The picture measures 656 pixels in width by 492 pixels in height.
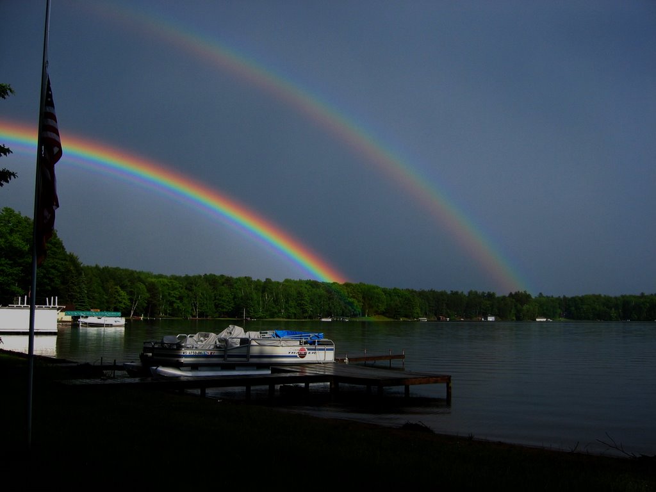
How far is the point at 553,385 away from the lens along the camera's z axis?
39625 mm

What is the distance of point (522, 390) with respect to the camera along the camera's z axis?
119 ft

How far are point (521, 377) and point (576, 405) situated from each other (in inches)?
560

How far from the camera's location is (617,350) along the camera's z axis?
78.2 meters

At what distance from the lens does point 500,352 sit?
7438 cm

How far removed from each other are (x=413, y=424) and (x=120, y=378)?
512 inches

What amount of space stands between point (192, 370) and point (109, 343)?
143 feet

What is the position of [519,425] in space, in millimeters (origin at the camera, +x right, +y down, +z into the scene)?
(7388, 6917, 23781)

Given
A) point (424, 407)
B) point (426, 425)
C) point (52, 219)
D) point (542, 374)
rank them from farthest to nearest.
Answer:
point (542, 374) → point (424, 407) → point (426, 425) → point (52, 219)

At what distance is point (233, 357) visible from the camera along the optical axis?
35.8 metres

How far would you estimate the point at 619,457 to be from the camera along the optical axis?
16.3 meters

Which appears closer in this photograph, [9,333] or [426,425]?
[426,425]

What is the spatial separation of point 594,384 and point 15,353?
3687 centimetres

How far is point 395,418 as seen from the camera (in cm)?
2428

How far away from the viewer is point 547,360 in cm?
6112

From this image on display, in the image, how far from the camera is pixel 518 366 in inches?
2119

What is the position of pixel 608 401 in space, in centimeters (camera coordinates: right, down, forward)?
(1472, 817, 3225)

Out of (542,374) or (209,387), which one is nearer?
(209,387)

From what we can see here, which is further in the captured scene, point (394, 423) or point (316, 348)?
point (316, 348)

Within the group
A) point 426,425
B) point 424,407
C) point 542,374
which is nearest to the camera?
point 426,425

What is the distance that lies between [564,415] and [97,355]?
41096 millimetres

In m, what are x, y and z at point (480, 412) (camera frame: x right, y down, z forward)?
(6.71, 7.30, 27.02)

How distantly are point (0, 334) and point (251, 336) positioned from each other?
175 feet
